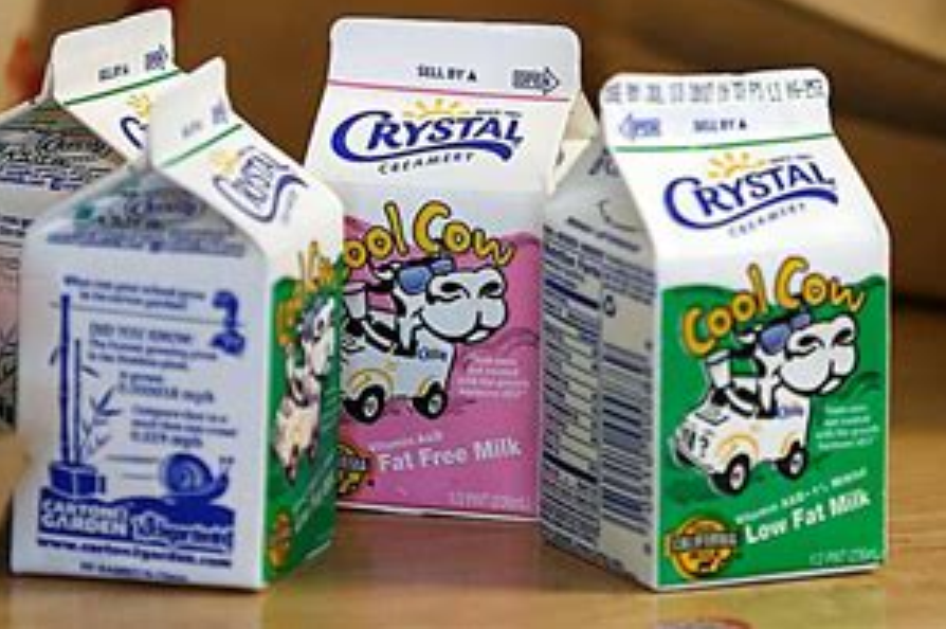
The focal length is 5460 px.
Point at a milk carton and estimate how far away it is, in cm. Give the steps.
Position in the image: (715, 338)
Edges: (715, 77), (722, 579)
Span in the image = sqrt((722 - 715)^2 + (579 - 77)^2) = 502 px
True span: about 10.4 cm
Distance = focal length * true span / span in the image = 5460 * 10.4 / 502 = 113.1 cm
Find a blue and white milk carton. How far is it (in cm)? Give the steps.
Position in the image: (182, 360)
Edges: (150, 576), (220, 68)
Span in the image = sqrt((220 - 150)^2 + (576 - 68)^2) = 513 px
True span: about 10.5 cm
Distance = focal length * true span / span in the image = 5460 * 10.5 / 513 = 111.8 cm
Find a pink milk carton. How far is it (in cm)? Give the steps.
Position in the image: (442, 252)
Edges: (436, 506), (449, 23)
Span in the image = sqrt((449 - 436)^2 + (506 - 23)^2) = 483 px
True span: about 10.3 cm
Distance = focal length * true span / span in the image = 5460 * 10.3 / 483 = 116.4 cm
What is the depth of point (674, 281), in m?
1.111
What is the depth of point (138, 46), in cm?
116.8
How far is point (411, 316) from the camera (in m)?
1.162
